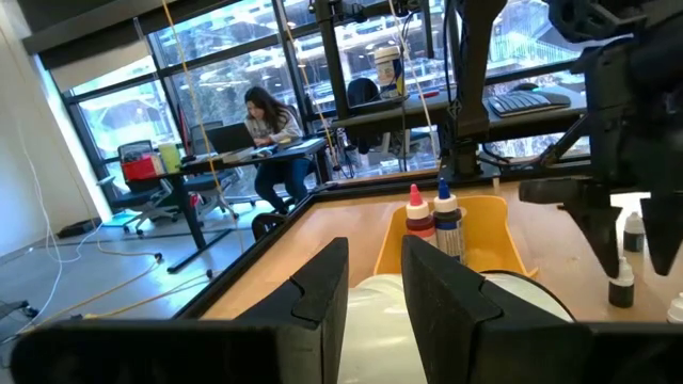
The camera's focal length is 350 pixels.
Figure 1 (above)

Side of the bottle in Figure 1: right.
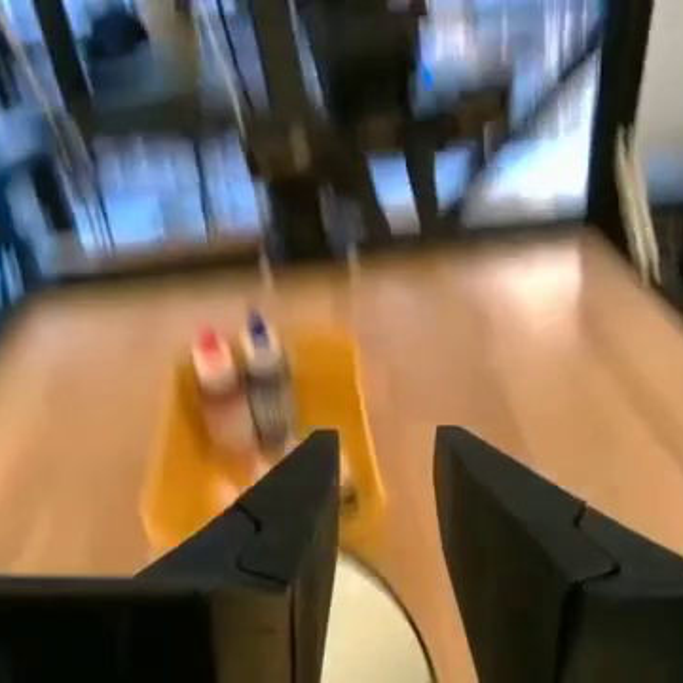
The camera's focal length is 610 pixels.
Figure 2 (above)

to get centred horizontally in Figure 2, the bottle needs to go right.
